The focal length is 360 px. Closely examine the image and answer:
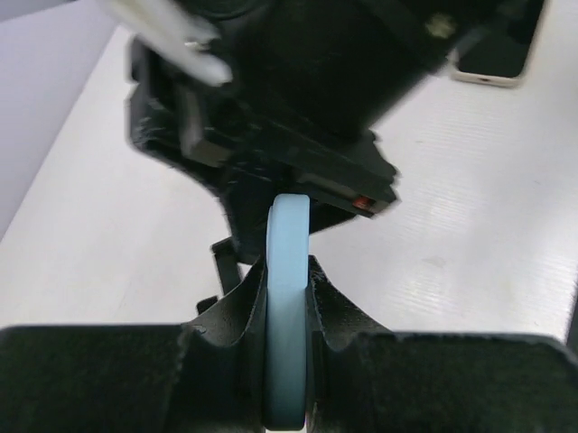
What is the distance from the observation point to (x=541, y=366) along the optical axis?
1.25 inches

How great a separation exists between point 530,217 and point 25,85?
636 millimetres

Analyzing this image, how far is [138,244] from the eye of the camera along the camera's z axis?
0.450m

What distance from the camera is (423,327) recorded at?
0.325 metres

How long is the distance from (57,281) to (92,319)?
0.086m

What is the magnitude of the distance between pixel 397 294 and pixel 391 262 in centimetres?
3.1

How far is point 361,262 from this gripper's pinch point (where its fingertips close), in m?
0.222

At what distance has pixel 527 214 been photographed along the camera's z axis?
322mm

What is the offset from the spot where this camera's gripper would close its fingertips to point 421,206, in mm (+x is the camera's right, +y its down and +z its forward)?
(131, -33, 203)

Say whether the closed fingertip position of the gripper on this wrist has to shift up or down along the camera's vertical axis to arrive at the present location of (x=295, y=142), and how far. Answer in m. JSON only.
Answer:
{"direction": "up", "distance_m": 0.038}

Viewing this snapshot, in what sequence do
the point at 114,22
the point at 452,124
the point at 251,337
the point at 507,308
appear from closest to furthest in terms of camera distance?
the point at 251,337, the point at 507,308, the point at 452,124, the point at 114,22

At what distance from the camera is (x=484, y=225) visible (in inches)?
13.03

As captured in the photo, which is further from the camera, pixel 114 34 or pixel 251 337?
pixel 114 34

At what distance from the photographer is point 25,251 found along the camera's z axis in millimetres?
511

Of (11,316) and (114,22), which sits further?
(114,22)

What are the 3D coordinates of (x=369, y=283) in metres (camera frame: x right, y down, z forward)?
(0.078, 0.061, 0.350)

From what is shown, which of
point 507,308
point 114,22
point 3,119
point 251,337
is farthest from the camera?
point 114,22

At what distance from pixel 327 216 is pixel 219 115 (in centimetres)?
9.3

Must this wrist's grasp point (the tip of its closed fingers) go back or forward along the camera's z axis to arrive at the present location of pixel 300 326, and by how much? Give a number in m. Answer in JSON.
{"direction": "back", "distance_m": 0.050}

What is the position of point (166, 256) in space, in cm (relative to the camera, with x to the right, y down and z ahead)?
(-15.2, 4.2, 43.2)

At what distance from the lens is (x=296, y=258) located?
111mm

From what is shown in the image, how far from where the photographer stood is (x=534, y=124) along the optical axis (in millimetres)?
339

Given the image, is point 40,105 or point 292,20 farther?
point 40,105

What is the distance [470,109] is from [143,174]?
1.326 ft

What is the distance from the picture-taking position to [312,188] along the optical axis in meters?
0.131

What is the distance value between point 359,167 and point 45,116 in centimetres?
58.1

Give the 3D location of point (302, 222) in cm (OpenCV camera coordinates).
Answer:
(0.4, 0.0, 11.9)
